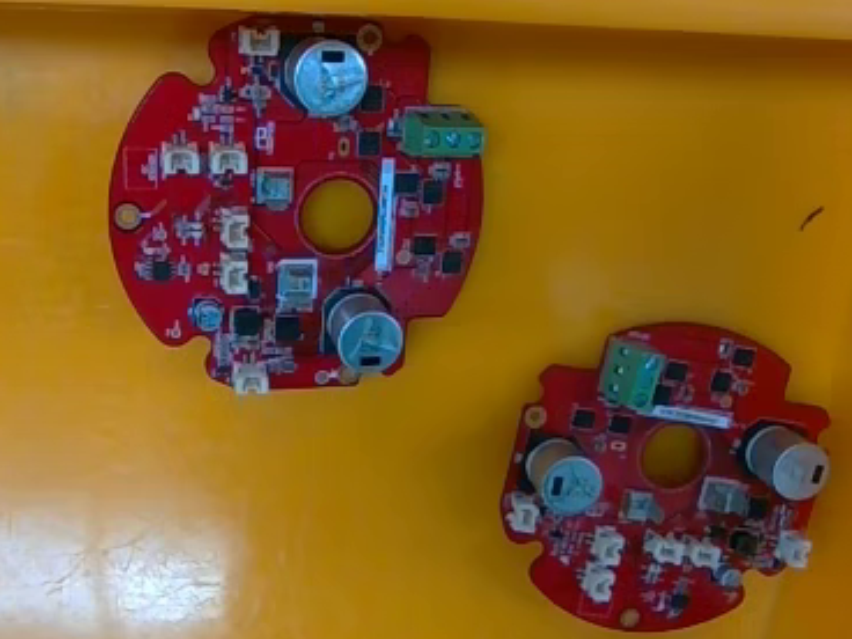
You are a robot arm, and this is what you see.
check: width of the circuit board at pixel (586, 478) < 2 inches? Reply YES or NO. NO.
